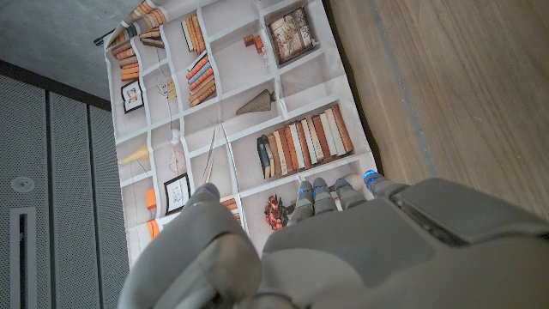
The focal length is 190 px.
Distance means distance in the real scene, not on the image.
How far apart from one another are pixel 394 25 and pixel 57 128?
1.679 m

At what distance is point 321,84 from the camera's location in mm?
534

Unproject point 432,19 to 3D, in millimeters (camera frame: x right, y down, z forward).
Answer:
(164, -138, 198)

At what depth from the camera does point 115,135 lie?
2.421ft

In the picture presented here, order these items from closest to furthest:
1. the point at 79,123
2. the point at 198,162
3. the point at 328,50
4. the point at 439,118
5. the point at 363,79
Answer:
the point at 439,118, the point at 363,79, the point at 328,50, the point at 198,162, the point at 79,123

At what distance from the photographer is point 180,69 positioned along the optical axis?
0.690m

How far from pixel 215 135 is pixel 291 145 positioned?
0.252 meters

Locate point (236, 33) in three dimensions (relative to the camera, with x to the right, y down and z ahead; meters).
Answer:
(-0.130, -0.401, 0.634)

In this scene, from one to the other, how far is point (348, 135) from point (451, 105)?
29.7cm

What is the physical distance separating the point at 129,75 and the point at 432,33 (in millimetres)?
942

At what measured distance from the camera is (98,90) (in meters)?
1.328

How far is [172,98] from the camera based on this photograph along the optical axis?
0.692 m

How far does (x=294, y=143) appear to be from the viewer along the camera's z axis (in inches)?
21.51

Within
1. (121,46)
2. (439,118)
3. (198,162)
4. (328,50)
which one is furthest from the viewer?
(121,46)

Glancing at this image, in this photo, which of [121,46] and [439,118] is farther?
[121,46]

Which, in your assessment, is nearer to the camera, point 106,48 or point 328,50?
point 328,50

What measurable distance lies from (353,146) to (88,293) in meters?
1.521

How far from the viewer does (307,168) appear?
519mm

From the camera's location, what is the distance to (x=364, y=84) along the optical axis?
1.484 ft

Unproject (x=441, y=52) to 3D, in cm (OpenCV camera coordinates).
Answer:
(17.4, -10.7, 19.9)

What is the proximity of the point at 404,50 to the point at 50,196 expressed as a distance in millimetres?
1598

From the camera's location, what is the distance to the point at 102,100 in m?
1.398

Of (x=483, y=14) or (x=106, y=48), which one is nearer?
(x=483, y=14)
